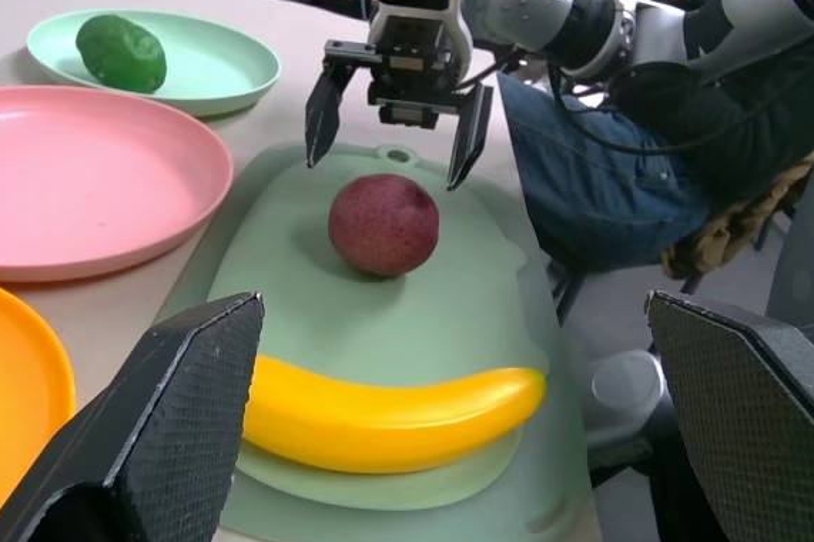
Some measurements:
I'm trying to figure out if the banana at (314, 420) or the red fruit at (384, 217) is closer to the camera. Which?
banana
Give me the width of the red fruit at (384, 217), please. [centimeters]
6.1
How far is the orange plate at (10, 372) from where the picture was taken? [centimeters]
21.3
